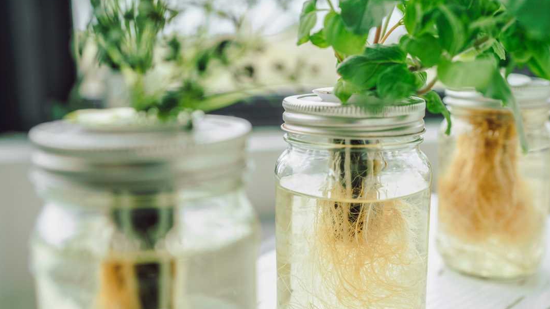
Q: real length of the jar neck seen at (129,195) in cm? Answer in a sentence.
A: I'd guess 7.5 cm.
Q: The metal jar lid seen at (140,152) — how long is it in cm? Answer in a sentence.
A: My estimate is 7.6 cm.
Q: From where the camera stands, is the glass jar seen at (351,231) or the glass jar rim seen at (518,88) closer? Tell me briefly.
A: Should be the glass jar.
